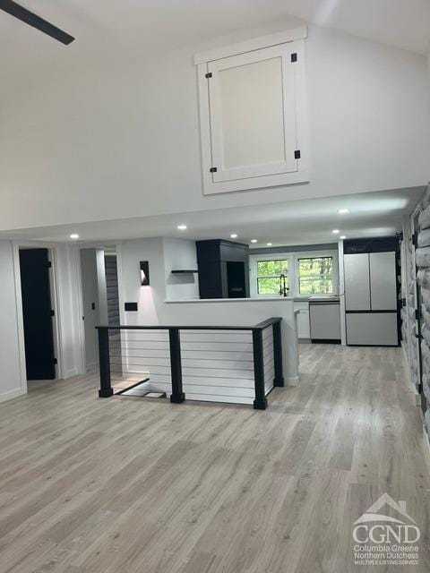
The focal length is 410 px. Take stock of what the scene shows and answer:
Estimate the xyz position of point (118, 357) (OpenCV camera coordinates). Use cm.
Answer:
(-194, 143, 817)

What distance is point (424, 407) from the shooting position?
4.06 m

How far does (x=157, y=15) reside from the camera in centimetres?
345

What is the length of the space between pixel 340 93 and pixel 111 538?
3.70 meters

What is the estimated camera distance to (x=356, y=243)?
827 centimetres

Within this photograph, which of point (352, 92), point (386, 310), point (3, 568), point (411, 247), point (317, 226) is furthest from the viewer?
point (386, 310)

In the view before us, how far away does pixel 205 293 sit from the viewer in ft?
26.3

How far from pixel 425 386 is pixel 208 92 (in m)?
3.36

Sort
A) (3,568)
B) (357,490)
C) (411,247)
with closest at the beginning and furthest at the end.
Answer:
(3,568) < (357,490) < (411,247)

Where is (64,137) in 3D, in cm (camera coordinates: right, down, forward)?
(-168, -166, 453)

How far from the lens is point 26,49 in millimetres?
3877

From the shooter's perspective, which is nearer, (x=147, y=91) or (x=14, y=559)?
(x=14, y=559)

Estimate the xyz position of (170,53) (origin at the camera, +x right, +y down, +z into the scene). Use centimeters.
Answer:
(-44, -230, 400)

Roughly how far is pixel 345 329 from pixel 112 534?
6.79 m

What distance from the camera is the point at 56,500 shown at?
115 inches

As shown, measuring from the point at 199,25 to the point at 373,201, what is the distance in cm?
227

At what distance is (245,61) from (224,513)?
3.70 meters

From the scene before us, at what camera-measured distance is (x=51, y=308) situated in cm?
675

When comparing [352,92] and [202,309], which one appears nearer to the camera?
[352,92]

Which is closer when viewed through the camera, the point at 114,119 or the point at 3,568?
the point at 3,568

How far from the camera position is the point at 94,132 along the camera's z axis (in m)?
4.39

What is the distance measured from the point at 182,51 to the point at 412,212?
316 cm

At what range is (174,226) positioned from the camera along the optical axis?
17.8 ft
